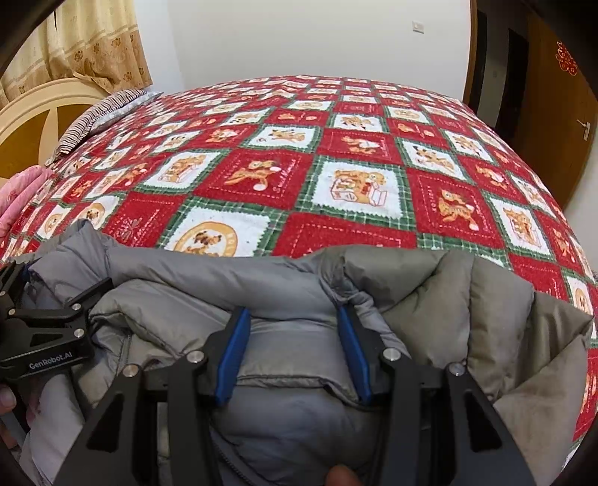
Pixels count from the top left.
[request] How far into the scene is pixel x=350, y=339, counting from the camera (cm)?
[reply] 8.9 centimeters
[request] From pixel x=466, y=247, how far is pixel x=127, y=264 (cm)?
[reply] 24.9 centimeters
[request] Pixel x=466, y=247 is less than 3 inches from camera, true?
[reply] no
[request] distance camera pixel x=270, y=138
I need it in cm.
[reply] 26.7 centimeters
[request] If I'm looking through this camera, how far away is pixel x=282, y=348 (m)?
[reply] 0.099 meters
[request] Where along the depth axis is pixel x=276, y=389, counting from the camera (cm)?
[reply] 8.3 centimeters
